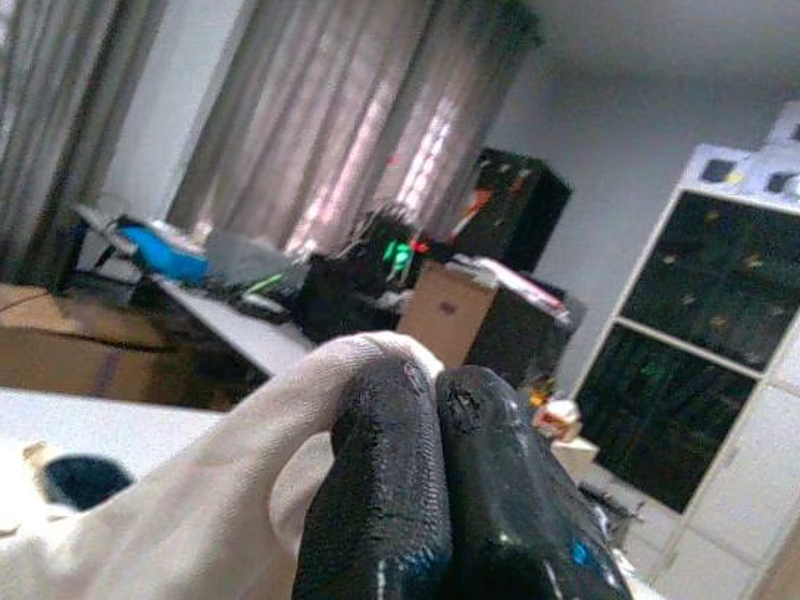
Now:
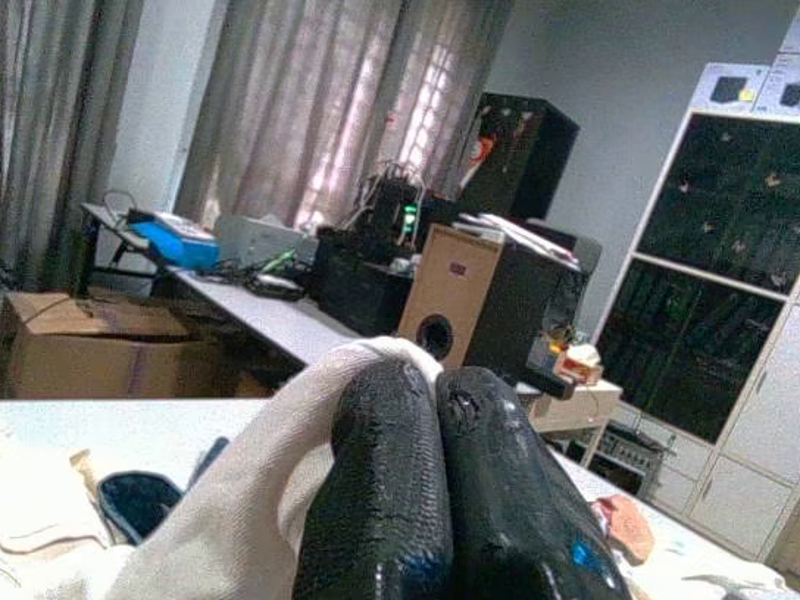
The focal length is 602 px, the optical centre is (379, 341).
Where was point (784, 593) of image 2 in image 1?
out of view
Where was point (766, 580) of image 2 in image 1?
out of view
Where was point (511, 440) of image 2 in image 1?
on the gripper
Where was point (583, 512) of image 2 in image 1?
on the gripper
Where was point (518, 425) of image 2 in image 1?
on the gripper
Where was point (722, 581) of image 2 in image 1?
out of view
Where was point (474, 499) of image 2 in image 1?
on the gripper
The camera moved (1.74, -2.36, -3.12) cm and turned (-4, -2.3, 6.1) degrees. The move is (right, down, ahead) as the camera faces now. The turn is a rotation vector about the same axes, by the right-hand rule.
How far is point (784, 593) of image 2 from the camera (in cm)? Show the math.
In image 1: out of view, so can't triangulate
Depth by eye ≈ 90.0 cm
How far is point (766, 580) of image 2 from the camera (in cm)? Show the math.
In image 1: out of view, so can't triangulate
Depth by eye ≈ 79.8 cm
